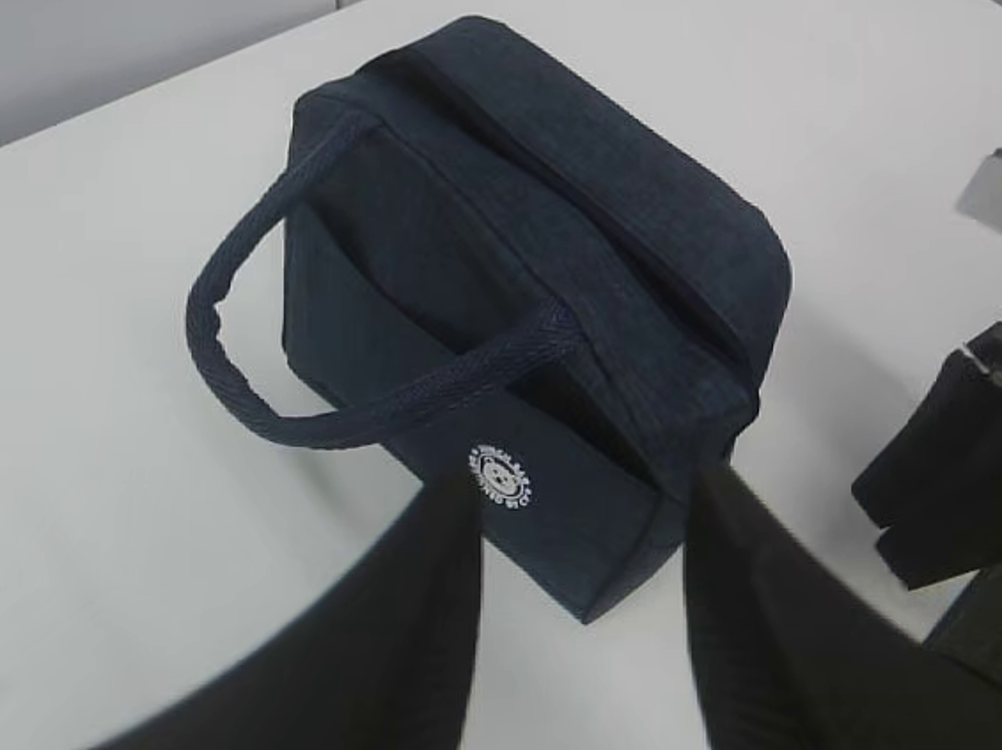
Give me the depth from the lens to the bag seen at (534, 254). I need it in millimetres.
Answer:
311
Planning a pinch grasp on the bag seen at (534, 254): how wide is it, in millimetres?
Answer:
195
